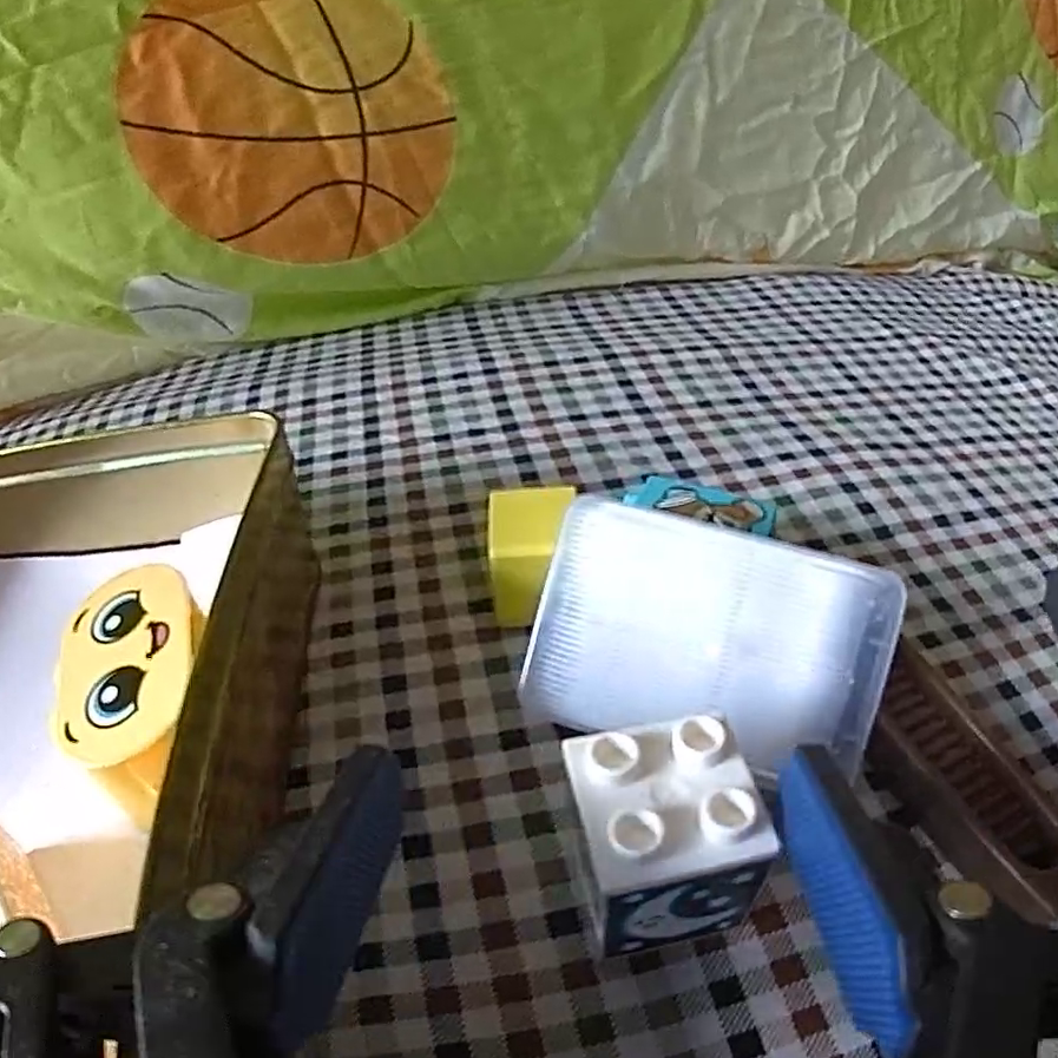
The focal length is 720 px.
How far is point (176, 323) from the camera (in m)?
0.309
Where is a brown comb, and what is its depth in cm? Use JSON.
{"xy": [973, 792], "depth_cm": 14.3}
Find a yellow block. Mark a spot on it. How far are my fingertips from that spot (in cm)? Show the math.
Where the fingertips would meet: pixel (586, 761), depth ≈ 13.1 cm
Yellow block: pixel (524, 553), depth ≈ 18.4 cm
Ahead = object depth − fingertip depth = 18.4 − 13.1 = 5.3 cm
Right of the fingertips ≈ -1.6 cm
Down from the fingertips ≈ -4.0 cm
Total distance = √(ahead² + right² + down²) = √(5.3² + (-1.6)² + (-4.0)²) = 6.8 cm
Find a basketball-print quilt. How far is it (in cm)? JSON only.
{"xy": [281, 107], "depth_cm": 24.7}
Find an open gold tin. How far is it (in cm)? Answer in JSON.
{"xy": [234, 618], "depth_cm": 14.0}
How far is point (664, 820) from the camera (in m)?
0.114
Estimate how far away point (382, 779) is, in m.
0.099
